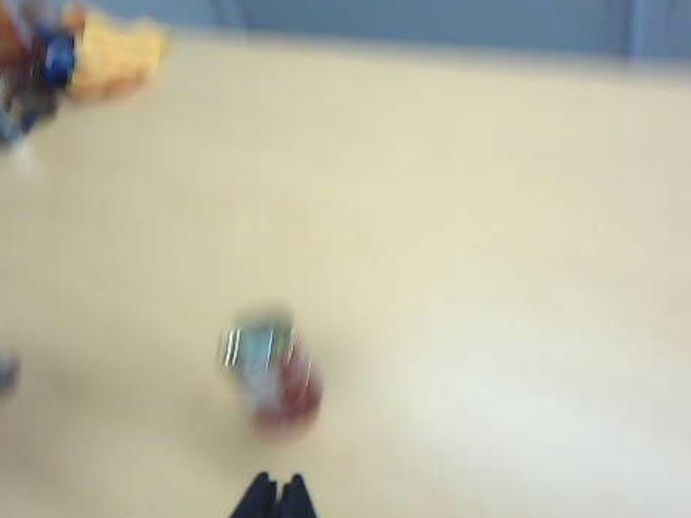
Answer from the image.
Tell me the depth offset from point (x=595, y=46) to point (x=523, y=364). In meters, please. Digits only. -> -1.575
